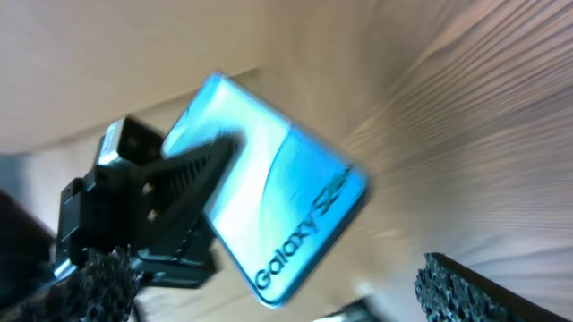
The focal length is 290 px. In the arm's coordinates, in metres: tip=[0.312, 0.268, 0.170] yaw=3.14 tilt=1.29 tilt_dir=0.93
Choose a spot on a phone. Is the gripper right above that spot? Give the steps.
Phone: pixel (285, 201)
Spot straight below the gripper: right of the image
Offset right in the image ≈ -0.023 m
Offset up in the image ≈ -0.038 m
Image right, in the arm's axes = (cos(yaw), sin(yaw)) = (cos(3.14), sin(3.14)) = (-1.000, 0.002)
Image up, in the arm's axes = (-sin(yaw), cos(yaw)) = (-0.002, -1.000)
Move = offset right × image right + offset up × image up = -0.023 × (-1.000, 0.002) + (-0.038) × (-0.002, -1.000) = (0.023, 0.038) m
New position = tip + move = (0.312, 0.268) + (0.023, 0.038) = (0.335, 0.306) m
Distance to move = √(0.023² + 0.038²) = 0.044 m
Lined up (within 0.02 m)? 0.044 ≥ 0.02, so no
